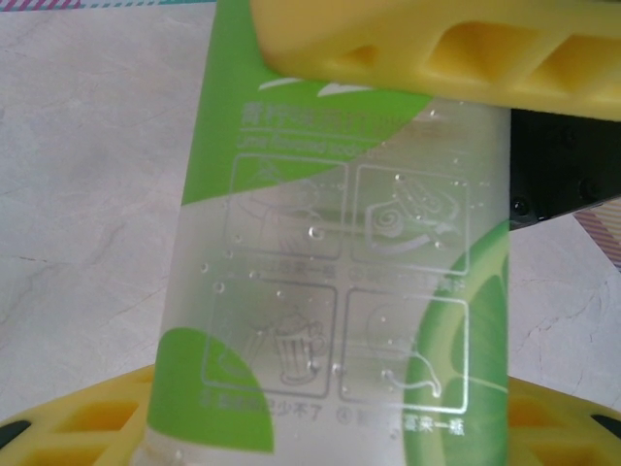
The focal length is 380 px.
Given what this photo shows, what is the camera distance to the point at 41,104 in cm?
33.0

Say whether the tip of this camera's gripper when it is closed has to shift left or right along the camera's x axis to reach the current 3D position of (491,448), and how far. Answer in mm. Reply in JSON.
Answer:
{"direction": "right", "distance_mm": 25}

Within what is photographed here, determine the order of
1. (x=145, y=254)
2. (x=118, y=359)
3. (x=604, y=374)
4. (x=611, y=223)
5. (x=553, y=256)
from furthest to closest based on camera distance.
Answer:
(x=611, y=223)
(x=553, y=256)
(x=604, y=374)
(x=145, y=254)
(x=118, y=359)

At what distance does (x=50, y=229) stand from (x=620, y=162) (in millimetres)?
332

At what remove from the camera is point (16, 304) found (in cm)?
25.7

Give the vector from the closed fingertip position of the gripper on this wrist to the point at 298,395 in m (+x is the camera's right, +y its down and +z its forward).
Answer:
(-0.002, -0.013, -0.039)

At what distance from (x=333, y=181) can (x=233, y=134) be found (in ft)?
0.058

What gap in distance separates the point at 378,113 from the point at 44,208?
12.36 inches

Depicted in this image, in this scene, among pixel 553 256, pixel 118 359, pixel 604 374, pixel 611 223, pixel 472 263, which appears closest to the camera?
pixel 472 263

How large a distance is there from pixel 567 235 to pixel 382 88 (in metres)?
0.543

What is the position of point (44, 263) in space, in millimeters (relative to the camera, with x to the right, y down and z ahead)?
(-189, 21, 274)

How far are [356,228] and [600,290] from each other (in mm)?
544

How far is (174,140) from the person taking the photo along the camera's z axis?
14.10 inches

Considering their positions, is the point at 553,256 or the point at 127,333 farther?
the point at 553,256

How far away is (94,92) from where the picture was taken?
353 millimetres

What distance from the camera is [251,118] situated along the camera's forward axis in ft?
0.200

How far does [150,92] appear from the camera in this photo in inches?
14.71

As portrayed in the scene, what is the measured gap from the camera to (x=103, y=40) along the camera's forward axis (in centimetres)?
38.4

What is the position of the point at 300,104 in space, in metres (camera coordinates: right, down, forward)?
(-0.001, -0.021, 0.060)

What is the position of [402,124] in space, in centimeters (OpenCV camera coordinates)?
(1.5, -1.7, 6.0)

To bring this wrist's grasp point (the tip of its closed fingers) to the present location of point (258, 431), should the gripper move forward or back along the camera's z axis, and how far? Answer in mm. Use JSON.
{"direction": "back", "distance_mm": 41}

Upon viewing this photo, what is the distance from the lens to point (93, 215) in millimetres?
301

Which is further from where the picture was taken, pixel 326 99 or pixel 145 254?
pixel 145 254

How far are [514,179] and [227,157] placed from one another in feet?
0.326

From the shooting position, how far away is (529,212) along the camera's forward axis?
12.0 centimetres

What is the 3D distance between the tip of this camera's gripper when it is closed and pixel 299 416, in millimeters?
41

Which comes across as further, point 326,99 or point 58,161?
point 58,161
